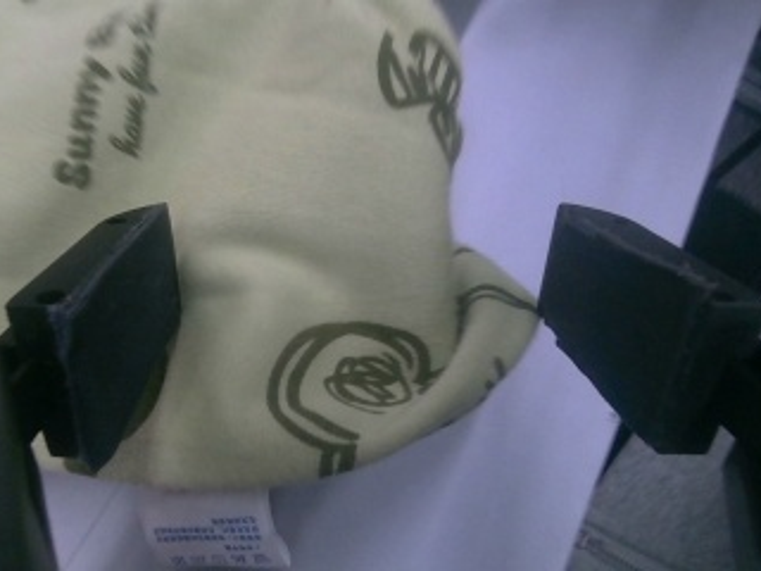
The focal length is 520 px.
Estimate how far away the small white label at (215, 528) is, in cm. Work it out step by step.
Actual size ≈ 2.7 cm
Opposite edges: (146, 528), (274, 528)
Size in pixels = 274 - 146 = 128 px
Depth = focal length × actual size / size in pixels = 520 × 2.7 / 128 = 11.0 cm
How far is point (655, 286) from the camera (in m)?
0.079
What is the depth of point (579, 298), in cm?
9.5
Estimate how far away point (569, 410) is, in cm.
14.8
